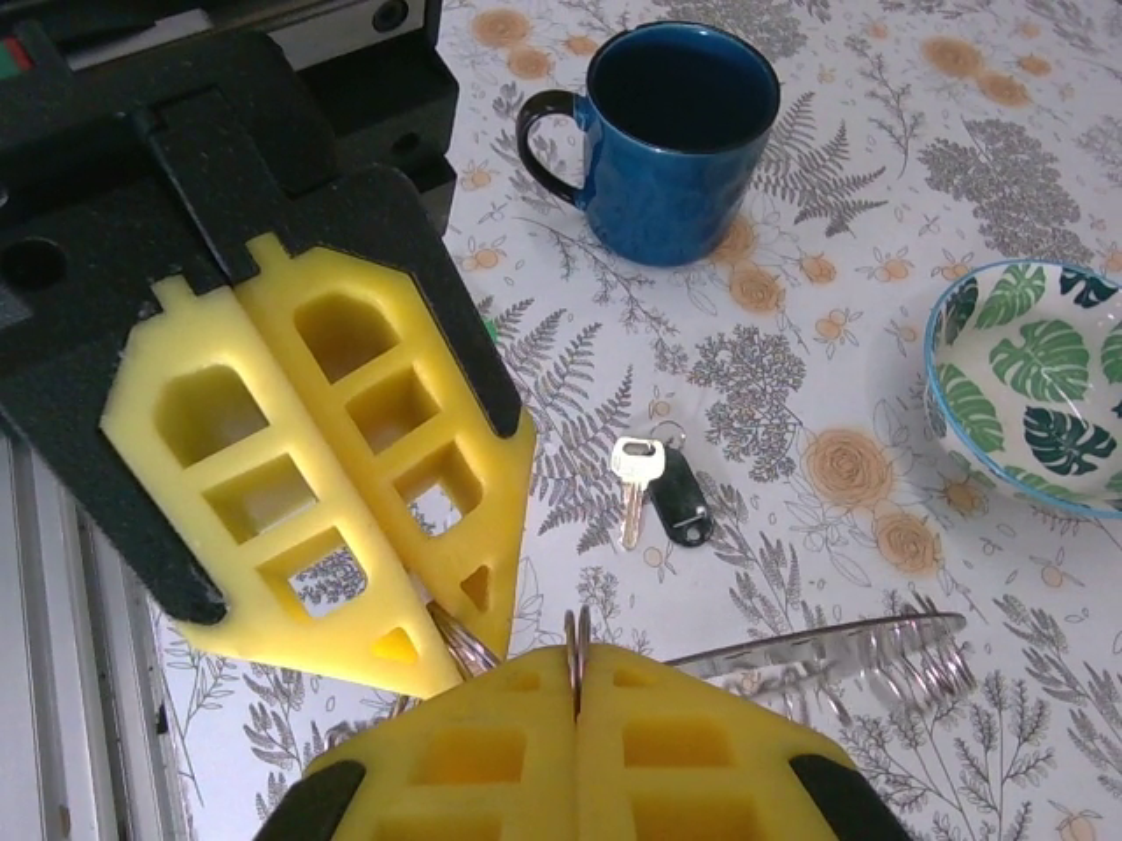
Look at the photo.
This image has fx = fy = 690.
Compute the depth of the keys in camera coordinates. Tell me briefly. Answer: Close to 30.9 cm.
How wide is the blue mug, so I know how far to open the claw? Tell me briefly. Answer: 11.0 cm, roughly.
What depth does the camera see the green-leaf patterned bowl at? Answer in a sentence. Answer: It's 33.2 cm away.
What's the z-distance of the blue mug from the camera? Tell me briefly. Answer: Approximately 36.5 cm.
